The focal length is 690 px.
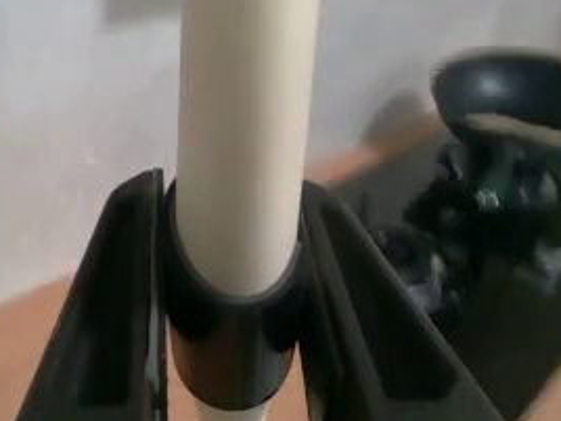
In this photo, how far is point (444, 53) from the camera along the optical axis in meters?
1.404

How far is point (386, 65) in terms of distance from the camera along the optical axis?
1250mm

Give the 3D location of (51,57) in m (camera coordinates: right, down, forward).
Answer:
(-0.250, -0.166, 0.716)

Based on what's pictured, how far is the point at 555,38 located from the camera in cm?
182.7

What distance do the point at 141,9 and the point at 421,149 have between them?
67.0 cm

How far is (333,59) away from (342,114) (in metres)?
0.121

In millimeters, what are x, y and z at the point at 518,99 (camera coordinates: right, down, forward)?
(394, -186, 1228)

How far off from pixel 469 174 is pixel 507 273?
174mm

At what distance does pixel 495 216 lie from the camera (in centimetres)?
96.0

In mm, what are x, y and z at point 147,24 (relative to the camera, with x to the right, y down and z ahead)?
(-162, -225, 813)

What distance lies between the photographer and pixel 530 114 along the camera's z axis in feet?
3.986

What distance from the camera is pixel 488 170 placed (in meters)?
0.995

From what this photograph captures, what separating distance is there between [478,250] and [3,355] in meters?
0.615

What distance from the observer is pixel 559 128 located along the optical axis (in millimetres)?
1173

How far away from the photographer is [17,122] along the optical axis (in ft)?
2.334

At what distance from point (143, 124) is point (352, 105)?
465mm

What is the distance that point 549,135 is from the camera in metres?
1.044
